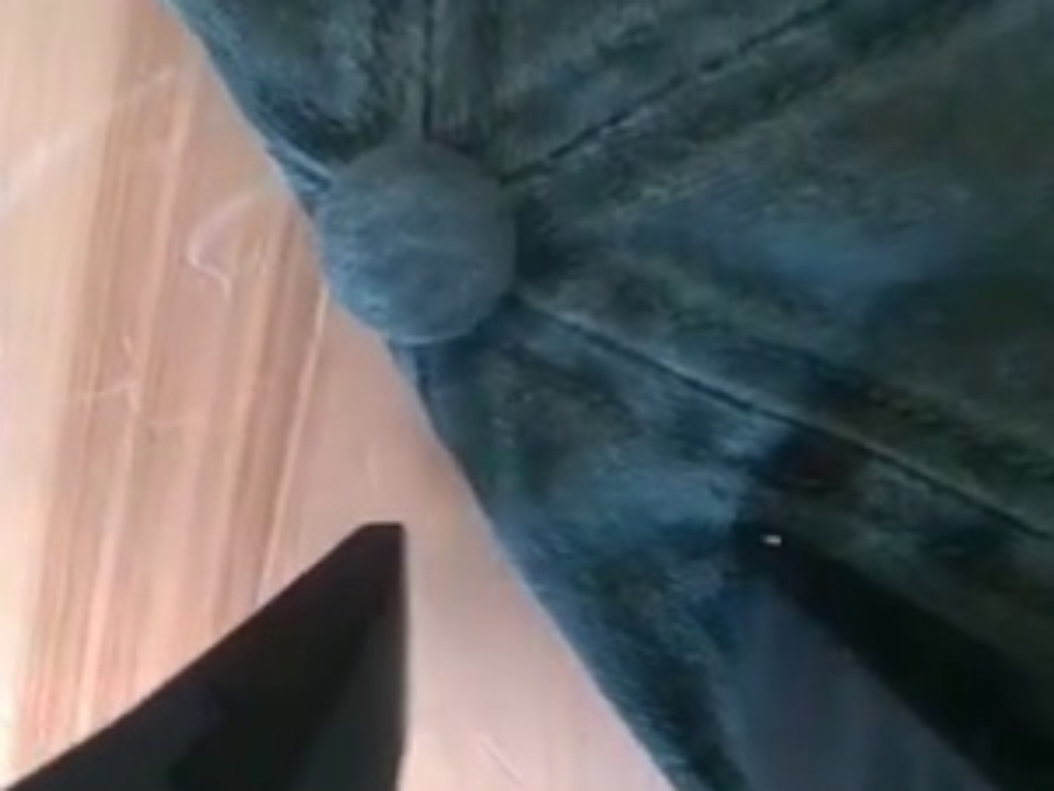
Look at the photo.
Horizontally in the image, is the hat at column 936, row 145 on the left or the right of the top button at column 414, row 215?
right
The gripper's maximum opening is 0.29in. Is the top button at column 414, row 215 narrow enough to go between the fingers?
no
